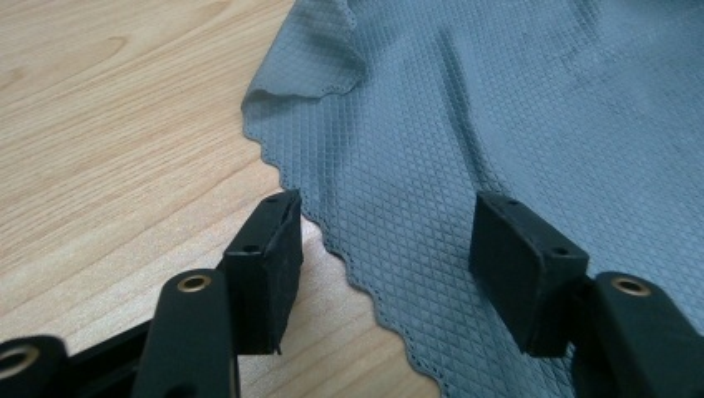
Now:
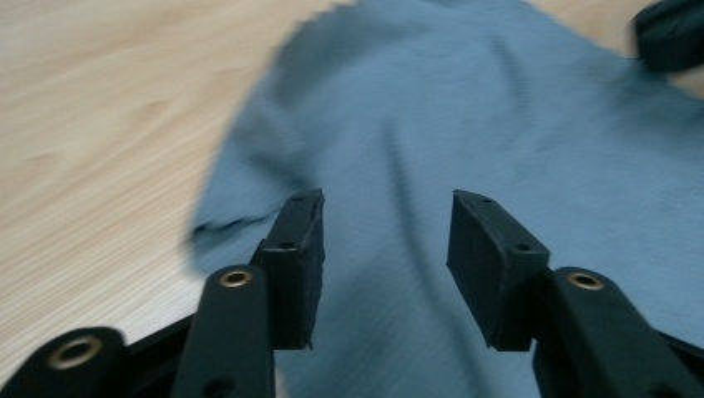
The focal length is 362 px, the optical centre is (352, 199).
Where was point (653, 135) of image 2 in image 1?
out of view
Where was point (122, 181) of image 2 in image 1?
[186, 60]
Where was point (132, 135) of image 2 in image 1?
[197, 25]
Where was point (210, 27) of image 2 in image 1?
out of view
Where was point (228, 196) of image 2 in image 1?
[284, 78]
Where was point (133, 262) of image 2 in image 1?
[193, 124]
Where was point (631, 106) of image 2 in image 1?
out of view
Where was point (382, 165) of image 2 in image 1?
[437, 63]
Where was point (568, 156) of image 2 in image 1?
[635, 69]
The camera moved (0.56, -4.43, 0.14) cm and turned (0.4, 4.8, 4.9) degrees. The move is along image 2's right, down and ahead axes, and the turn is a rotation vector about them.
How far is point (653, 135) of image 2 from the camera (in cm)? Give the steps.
Same point in image 1: out of view, so can't triangulate
Depth by eye ≈ 16.8 cm
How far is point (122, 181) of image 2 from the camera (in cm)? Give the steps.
Same point in image 1: (186, 60)
Lens distortion: small
Without the rotation = (186, 60) rotated by (-0.4, -4.8, -4.9) degrees = (136, 73)
Parallax in y = 73 − 181 = -108 px
Pixels from centre = 73 − 199 = -126 px
Depth = (focal length × move down − pixels from centre × move ahead) / parallax = (362 × (-4.43) − (-126) × 0.14) / (-108) = (-1603.66 − (-17.64)) / (-108) = -1586.02 / (-108) = 14.7 cm
